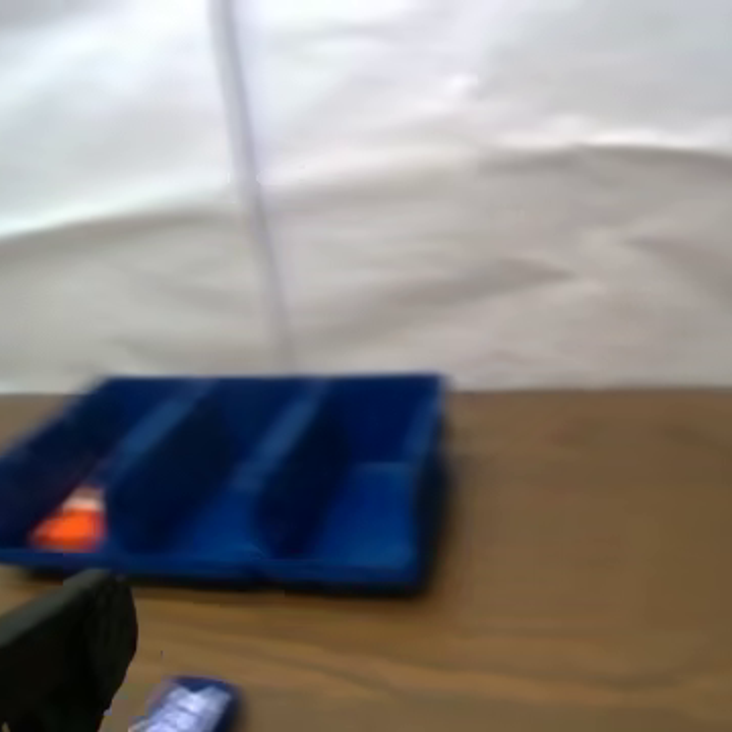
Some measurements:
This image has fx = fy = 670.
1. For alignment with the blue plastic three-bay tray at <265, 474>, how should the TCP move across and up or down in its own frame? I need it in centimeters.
11.6 cm to the left; 17.1 cm down
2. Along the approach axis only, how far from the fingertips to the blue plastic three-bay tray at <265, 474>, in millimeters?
249 mm
